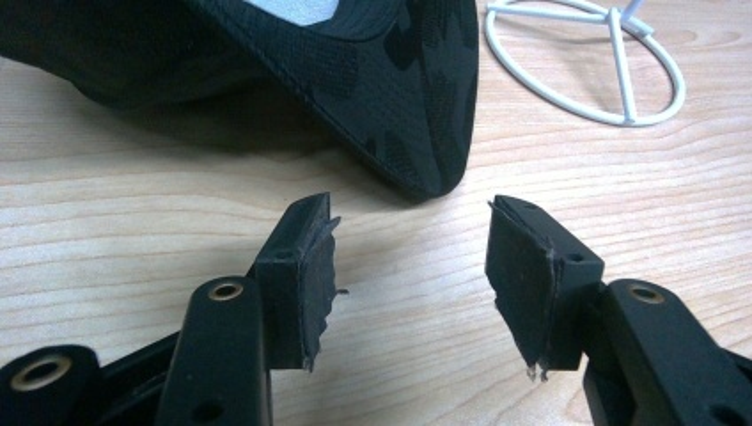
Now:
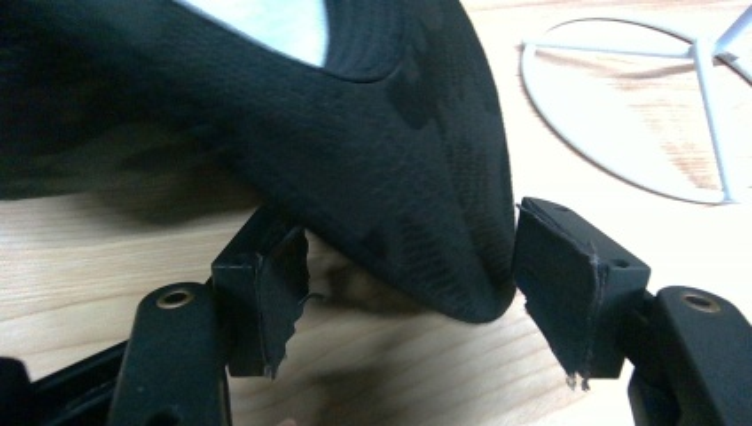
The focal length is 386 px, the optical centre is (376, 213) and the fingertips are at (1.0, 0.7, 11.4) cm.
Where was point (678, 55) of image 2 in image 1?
[597, 20]
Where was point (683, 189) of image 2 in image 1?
[598, 113]
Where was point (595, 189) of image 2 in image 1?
[535, 111]
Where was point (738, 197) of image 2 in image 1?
[635, 119]
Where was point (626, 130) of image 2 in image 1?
[560, 74]
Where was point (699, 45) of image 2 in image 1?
[610, 11]
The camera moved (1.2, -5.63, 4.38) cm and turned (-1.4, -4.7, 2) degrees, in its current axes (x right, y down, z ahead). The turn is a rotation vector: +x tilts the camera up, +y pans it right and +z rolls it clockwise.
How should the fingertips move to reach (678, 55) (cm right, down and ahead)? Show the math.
Same point in image 1: (597, 20)
Lens distortion: small
Without the rotation = (597, 20) rotated by (1.4, 4.7, -2) degrees = (637, -11)
Disparity in y = -11 − 55 = -66 px
Pixels from centre = -11 − 213 = -224 px
Depth = (focal length × move down − pixels from centre × move ahead) / disparity = (386 × (-5.63) − (-224) × 4.38) / (-66) = (-2173.18 − (-981.12)) / (-66) = -1192.06 / (-66) = 18.1 cm
Right of the camera ≈ 14.4 cm
Down from the camera ≈ -7.4 cm
Offset = (right, down, depth) − fingertips = (14.4, -7.4, 18.1) − (1.0, 0.7, 11.4) = (13.4, -8.1, 6.7) cm
Between the fingers? no
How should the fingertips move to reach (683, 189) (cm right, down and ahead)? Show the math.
Same point in image 1: (598, 113)
Lens distortion: small
Without the rotation = (598, 113) rotated by (1.4, 4.7, -2) degrees = (640, 89)
Disparity in y = 89 − 189 = -100 px
Pixels from centre = 89 − 213 = -124 px
Depth = (focal length × move down − pixels from centre × move ahead) / disparity = (386 × (-5.63) − (-124) × 4.38) / (-100) = (-2173.18 − (-543.12)) / (-100) = -1630.06 / (-100) = 16.3 cm
Right of the camera = (x − centre x) × depth / focal length = (683 − 376) × 16.3 / 386 = 13.0 cm
Down from the camera = (y − centre y) × depth / focal length = (189 − 213) × 16.3 / 386 = -1.0 cm
Offset = (right, down, depth) − fingertips = (13.0, -1.0, 16.3) − (1.0, 0.7, 11.4) = (12.0, -1.7, 4.9) cm
Between the fingers? no
